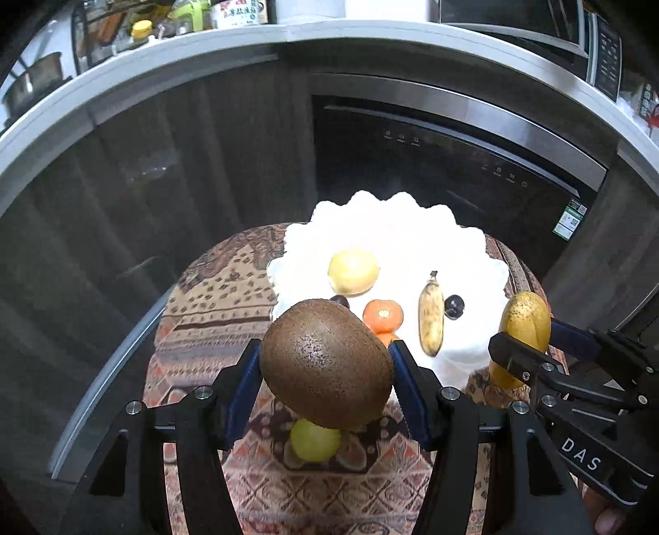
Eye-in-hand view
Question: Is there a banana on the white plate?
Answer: Yes, there is

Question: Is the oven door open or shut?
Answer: The oven door is shut.

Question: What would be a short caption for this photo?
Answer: Gripper holding a brown fruit in a kitchen

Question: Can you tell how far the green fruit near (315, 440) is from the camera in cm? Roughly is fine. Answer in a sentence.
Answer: It's about 19 centimeters away.

